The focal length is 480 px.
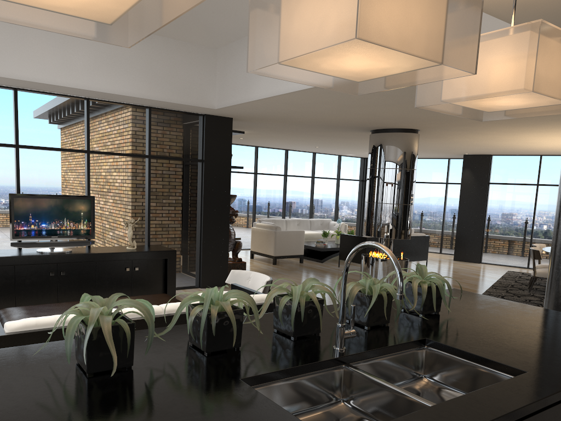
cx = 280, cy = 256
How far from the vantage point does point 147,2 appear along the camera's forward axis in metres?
1.31

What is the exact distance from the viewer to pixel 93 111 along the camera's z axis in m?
6.59

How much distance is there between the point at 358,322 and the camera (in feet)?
6.97

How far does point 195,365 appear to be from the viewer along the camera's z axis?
156 cm

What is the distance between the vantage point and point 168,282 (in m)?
6.72

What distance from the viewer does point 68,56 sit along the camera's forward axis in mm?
5731

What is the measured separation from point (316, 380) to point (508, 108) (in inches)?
63.4

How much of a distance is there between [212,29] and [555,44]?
526 centimetres

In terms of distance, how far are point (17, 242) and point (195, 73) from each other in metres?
3.21

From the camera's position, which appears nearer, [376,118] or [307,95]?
[307,95]

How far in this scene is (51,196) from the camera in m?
5.99

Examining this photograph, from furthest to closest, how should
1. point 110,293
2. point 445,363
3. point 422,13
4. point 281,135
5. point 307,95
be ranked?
point 281,135 > point 110,293 > point 307,95 > point 445,363 > point 422,13

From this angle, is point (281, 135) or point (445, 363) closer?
point (445, 363)

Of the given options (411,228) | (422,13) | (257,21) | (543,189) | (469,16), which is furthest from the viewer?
(543,189)

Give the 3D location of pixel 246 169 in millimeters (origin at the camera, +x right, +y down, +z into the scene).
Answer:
(-884, -2300, 12685)

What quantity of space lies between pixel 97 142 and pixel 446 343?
6040mm

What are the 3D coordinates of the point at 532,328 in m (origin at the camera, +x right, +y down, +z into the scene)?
(1.16, 0.33, 2.22)

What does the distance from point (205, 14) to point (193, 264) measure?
3.64 m

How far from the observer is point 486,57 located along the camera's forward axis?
1922 mm

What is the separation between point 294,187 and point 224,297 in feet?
39.7

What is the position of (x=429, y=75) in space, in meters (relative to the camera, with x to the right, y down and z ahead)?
(0.53, -0.64, 1.71)

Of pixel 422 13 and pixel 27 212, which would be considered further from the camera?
pixel 27 212

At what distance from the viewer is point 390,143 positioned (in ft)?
26.7
